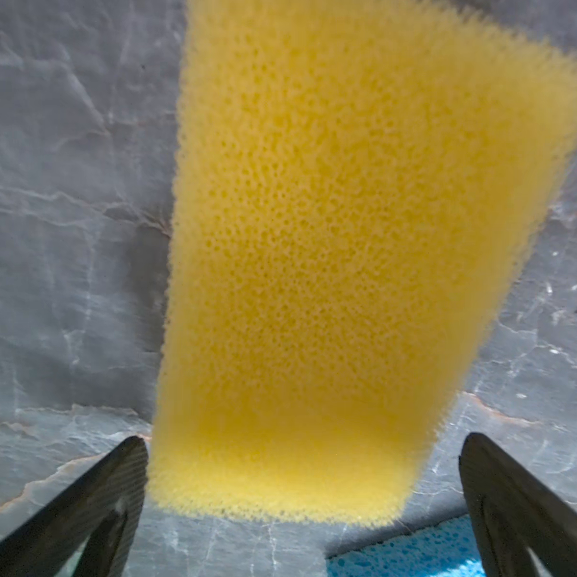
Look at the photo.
Prompt: How far is the fingertip position from the light blue sponge at (x=436, y=551) in cm?
Response: The light blue sponge at (x=436, y=551) sits 8.2 centimeters from the gripper's fingertips.

